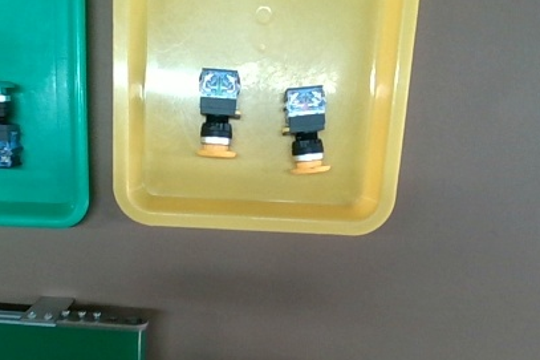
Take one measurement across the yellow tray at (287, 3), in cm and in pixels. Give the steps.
Actual size ≈ 26.7 cm
Edges: (114, 79), (409, 79)
Size in pixels = 409 − 114 = 295 px
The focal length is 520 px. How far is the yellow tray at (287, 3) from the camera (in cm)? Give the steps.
Depth = focal length × actual size ÷ size in pixels = 520 × 26.7 ÷ 295 = 47.1 cm
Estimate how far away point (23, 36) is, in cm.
47.4
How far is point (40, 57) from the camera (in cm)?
47.8
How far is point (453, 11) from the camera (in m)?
0.471
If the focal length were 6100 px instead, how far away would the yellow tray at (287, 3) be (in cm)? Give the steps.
Depth = focal length × actual size ÷ size in pixels = 6100 × 26.7 ÷ 295 = 552.1 cm
